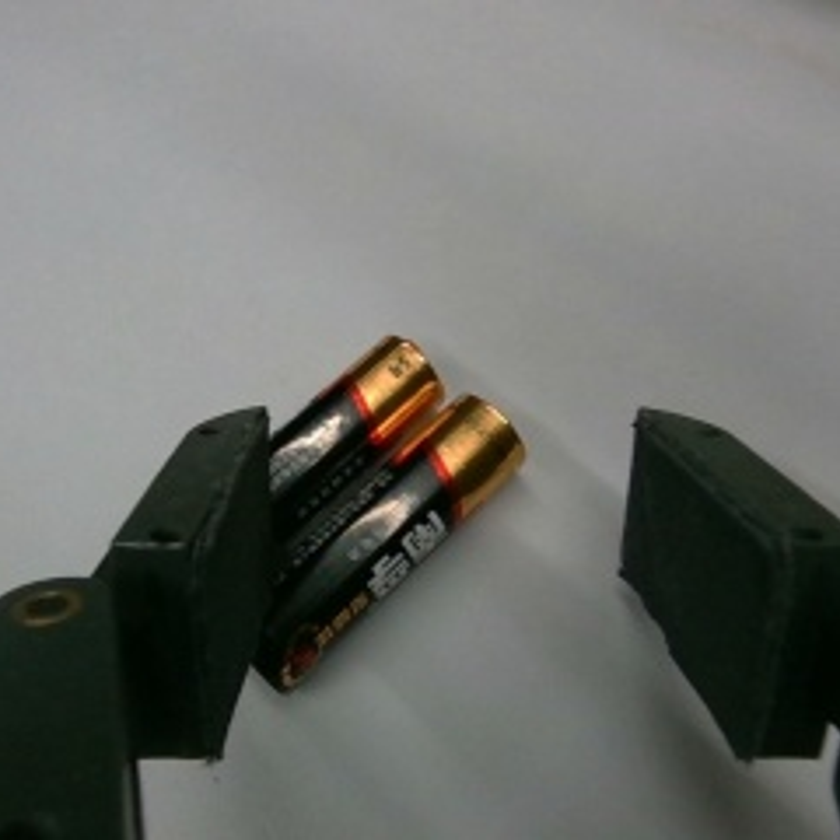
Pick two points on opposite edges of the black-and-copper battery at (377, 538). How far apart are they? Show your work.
Physical size ≈ 1.0 cm
Edge pixels: (358, 519), (409, 572)
Size in pixels = sqrt((409 - 358)^2 + (572 - 519)^2) = 74 px
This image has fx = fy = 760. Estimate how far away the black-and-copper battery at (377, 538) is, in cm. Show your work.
Distance = focal length * physical size / size in pixels = 760 * 1.0 / 74 = 10.3 cm
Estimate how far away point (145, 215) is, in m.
0.156
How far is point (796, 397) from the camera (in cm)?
11.9
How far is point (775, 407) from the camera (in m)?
0.118
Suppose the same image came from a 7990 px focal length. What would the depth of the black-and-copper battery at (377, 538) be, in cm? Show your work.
Distance = focal length * physical size / size in pixels = 7990 * 1.0 / 74 = 108.0 cm
